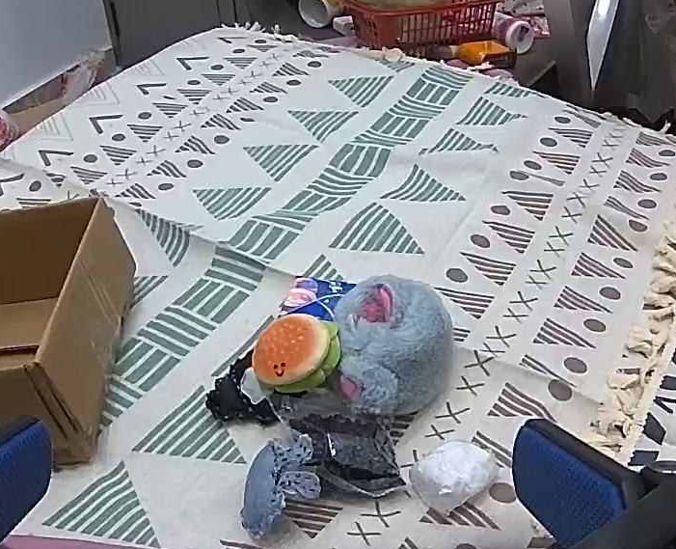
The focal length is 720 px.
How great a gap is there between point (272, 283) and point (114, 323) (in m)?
0.134

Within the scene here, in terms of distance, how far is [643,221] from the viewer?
624 mm

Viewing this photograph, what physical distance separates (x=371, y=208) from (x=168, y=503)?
0.321m

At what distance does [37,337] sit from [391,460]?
316mm

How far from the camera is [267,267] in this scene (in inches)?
23.34

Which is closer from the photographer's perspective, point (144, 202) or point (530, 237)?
point (530, 237)

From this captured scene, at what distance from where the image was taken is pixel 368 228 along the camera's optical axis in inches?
24.57

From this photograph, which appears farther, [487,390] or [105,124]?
[105,124]

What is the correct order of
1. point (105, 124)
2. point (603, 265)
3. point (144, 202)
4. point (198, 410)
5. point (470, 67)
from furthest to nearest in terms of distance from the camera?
point (470, 67) > point (105, 124) > point (144, 202) > point (603, 265) > point (198, 410)

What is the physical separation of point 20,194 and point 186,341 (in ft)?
1.045

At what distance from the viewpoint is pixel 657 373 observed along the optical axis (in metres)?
0.483

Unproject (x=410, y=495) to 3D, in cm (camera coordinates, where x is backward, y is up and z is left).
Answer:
(-43.8, -13.9, -4.7)

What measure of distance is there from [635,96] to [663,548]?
123.5 centimetres

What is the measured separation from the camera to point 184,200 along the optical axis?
2.306 feet

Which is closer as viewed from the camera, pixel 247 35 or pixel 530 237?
pixel 530 237

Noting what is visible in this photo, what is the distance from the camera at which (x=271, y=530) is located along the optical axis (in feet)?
1.371

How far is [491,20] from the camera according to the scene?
0.940 metres

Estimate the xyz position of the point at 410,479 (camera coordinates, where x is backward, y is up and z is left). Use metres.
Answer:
(-0.436, -0.127, -0.046)

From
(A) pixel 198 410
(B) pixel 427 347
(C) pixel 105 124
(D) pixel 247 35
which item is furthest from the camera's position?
(D) pixel 247 35

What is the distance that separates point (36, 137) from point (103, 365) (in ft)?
1.497

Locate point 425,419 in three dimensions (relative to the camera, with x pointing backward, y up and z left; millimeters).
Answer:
(-486, -99, -61)

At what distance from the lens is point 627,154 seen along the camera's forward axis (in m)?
0.696

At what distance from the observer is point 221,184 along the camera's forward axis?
716mm
